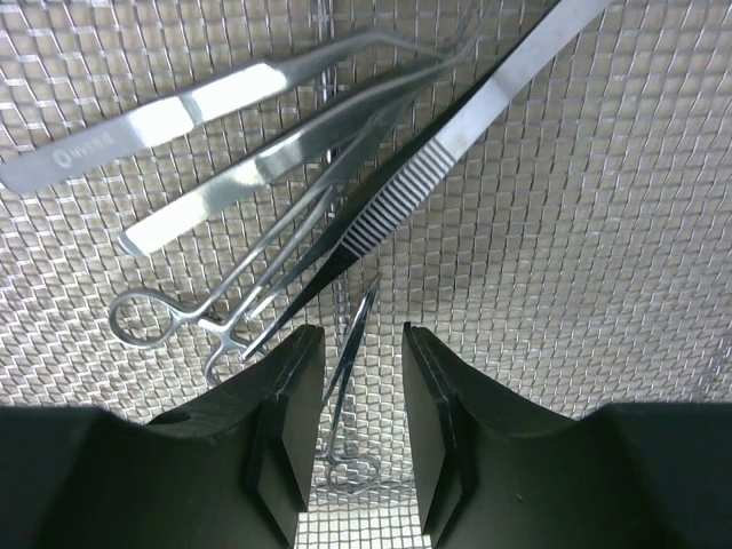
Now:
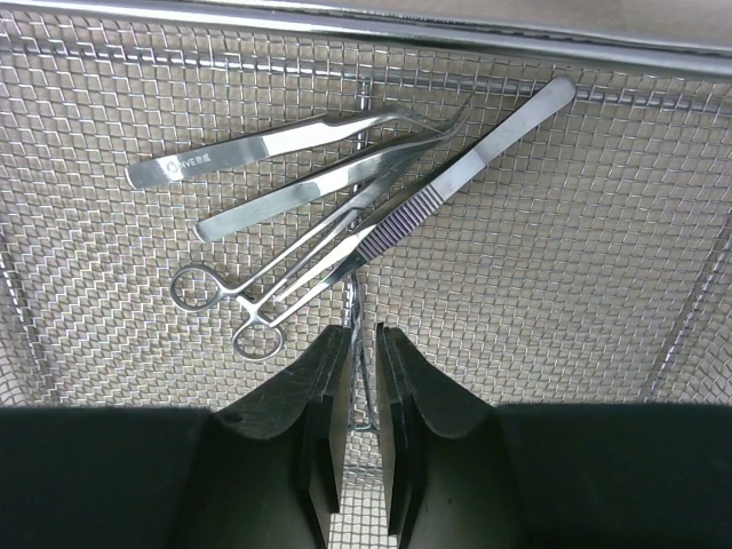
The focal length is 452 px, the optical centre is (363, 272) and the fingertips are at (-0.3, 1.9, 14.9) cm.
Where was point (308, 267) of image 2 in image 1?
[283, 270]
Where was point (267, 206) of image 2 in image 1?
[211, 196]
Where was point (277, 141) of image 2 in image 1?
[204, 100]
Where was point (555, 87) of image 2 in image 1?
out of view
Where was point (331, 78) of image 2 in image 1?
out of view
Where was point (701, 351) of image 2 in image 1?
out of view
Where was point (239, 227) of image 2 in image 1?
[180, 229]
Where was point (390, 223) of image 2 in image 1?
[384, 200]
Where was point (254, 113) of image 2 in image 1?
[167, 66]
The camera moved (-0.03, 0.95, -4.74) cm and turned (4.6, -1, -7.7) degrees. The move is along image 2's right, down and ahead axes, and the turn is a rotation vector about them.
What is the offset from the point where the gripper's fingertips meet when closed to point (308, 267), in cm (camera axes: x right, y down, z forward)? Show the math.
Match in image 1: (283, 270)
Lens distortion: small
Corrected for the turn = (283, 270) rotated by (-4.6, 1, 7.7) degrees = (289, 296)
Shift in y = 296 − 267 = 29 px
Pixels from centre = 296 − 272 = 24 px
Depth = (focal length × move down − pixels from centre × move ahead) / shift = (452 × 0.95 − 24 × (-4.74)) / 29 = (429.4 − (-113.76)) / 29 = 543.16 / 29 = 18.7 cm
Right of the camera = (x − centre x) × depth / focal length = (308 − 363) × 18.7 / 452 = -2.3 cm
Down from the camera = (y − centre y) × depth / focal length = (267 − 272) × 18.7 / 452 = -0.2 cm
From the fingertips = (right, down, depth) − fingertips = (-2.3, -0.2, 18.7) − (-0.3, 1.9, 14.9) = (-2.0, -2.1, 3.8) cm
Between the fingers? no
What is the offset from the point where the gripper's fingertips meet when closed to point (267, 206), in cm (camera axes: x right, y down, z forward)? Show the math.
Match in image 1: (211, 196)
Lens distortion: small
Corrected for the turn = (211, 196) rotated by (-4.6, 1, 7.7) degrees = (230, 214)
Shift in x = 230 − 267 = -37 px
Pixels from centre = 230 − 363 = -133 px
Depth = (focal length × move right − pixels from centre × move ahead) / shift = (452 × (-0.03) − (-133) × (-4.74)) / (-37) = (-13.56 − 630.42) / (-37) = -643.98 / (-37) = 17.4 cm
Right of the camera = (x − centre x) × depth / focal length = (267 − 363) × 17.4 / 452 = -3.7 cm
Down from the camera = (y − centre y) × depth / focal length = (206 − 272) × 17.4 / 452 = -2.5 cm
From the fingertips = (right, down, depth) − fingertips = (-3.7, -2.5, 17.4) − (-0.3, 1.9, 14.9) = (-3.4, -4.4, 2.5) cm
Between the fingers? no
